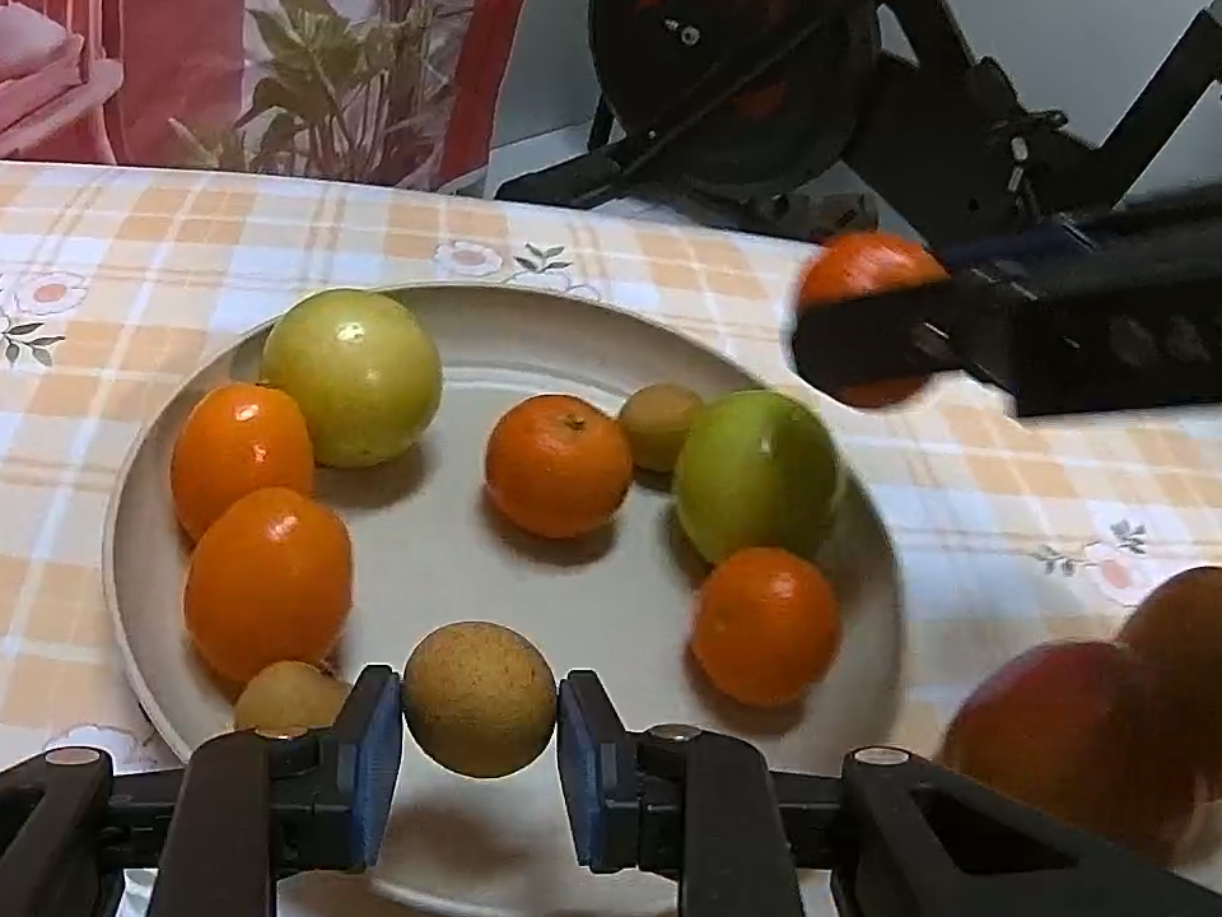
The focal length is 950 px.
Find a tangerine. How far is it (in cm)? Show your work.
Pixel: (560, 468)
Edge pixels: (493, 431), (620, 504)
Apparent span = sqrt((620 - 493)**2 + (504 - 431)**2) = 146 px
Real span ~ 3.7 cm
Depth = focal length * real span / apparent span = 950 * 3.7 / 146 = 24.1 cm
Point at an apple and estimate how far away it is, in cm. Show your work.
Pixel: (363, 376)
Edge pixels: (303, 299), (408, 448)
Apparent span = sqrt((408 - 303)**2 + (448 - 299)**2) = 182 px
Real span ~ 4.7 cm
Depth = focal length * real span / apparent span = 950 * 4.7 / 182 = 24.5 cm
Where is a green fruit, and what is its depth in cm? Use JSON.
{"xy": [759, 468], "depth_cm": 22.9}
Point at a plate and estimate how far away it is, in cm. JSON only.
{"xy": [610, 600], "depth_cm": 24.0}
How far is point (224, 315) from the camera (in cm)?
31.6
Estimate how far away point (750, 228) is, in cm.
141.2
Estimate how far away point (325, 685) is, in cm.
18.2
